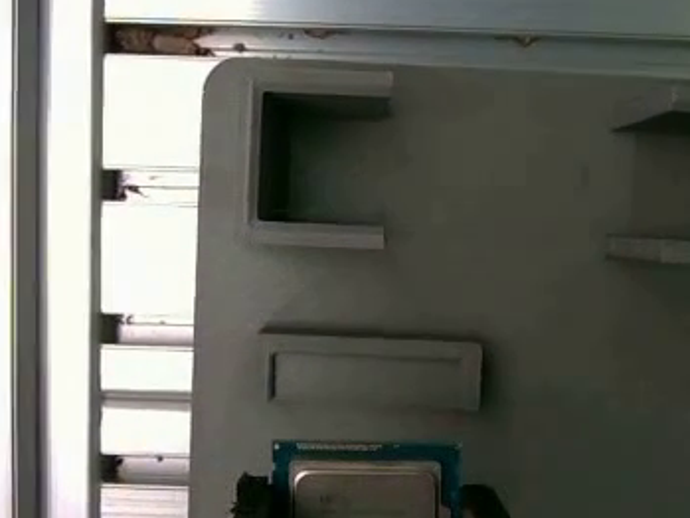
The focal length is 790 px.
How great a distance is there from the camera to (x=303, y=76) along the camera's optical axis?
170 mm

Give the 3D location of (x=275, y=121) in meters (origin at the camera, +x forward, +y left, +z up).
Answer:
(0.187, 0.017, 0.033)

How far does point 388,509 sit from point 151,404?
0.300 ft

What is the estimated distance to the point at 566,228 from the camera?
0.686 ft

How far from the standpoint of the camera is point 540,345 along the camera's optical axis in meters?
0.21

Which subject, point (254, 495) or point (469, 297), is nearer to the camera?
point (254, 495)

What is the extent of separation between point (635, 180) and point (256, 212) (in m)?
0.10

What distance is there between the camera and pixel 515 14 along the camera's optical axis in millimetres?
214

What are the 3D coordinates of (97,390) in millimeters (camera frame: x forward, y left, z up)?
(219, 70, -37)

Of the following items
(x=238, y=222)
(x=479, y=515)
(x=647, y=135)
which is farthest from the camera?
(x=647, y=135)

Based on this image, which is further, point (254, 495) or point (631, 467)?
point (631, 467)

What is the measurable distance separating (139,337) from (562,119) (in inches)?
5.11

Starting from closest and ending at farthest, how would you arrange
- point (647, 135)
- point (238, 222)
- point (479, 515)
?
point (479, 515)
point (238, 222)
point (647, 135)

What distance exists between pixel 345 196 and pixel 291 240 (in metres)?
0.04

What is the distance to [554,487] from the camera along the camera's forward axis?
0.21 metres

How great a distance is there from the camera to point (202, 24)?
0.21 meters

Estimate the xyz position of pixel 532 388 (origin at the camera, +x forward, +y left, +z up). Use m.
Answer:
(0.212, -0.051, -0.035)

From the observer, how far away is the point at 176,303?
217mm

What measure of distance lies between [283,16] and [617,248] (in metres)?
0.11

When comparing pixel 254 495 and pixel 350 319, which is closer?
pixel 254 495

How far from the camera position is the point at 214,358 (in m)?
0.21

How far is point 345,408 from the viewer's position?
0.677 feet

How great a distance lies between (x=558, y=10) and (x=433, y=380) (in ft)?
0.35
